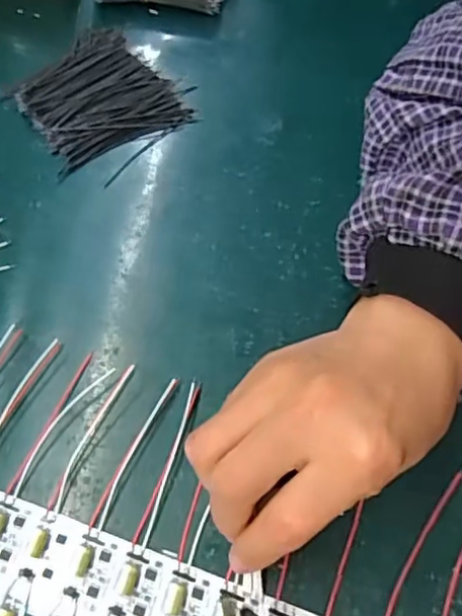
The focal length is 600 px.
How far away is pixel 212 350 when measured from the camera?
32.1 cm

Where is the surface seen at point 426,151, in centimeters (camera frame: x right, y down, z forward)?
(9.6, -7.9, 31.0)

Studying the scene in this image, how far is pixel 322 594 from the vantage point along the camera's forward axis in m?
0.275

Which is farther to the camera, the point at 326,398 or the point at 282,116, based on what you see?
the point at 282,116

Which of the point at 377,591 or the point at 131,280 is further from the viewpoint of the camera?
the point at 131,280

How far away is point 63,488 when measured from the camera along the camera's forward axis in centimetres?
29.0

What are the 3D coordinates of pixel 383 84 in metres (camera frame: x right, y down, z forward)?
(0.087, -0.131, 0.357)

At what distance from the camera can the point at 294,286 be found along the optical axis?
33.9cm

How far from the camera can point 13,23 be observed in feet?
1.408

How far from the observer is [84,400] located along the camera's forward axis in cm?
30.9

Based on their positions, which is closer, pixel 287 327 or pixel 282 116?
pixel 287 327

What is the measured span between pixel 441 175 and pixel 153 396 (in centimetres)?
17.3

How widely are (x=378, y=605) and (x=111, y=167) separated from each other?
278mm

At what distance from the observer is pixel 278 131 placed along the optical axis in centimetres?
38.5

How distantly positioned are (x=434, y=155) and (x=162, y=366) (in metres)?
0.172

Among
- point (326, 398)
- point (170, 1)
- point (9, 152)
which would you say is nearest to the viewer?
point (326, 398)

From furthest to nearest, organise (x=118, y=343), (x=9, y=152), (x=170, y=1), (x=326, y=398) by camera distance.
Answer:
1. (x=170, y=1)
2. (x=9, y=152)
3. (x=118, y=343)
4. (x=326, y=398)

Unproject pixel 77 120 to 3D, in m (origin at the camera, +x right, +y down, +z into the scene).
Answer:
(-0.101, -0.122, 0.377)

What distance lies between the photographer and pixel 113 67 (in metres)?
0.399

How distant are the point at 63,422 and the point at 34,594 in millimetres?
79

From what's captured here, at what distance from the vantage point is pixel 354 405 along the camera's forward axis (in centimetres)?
22.8

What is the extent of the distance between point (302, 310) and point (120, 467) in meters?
0.127

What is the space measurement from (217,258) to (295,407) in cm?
13.4
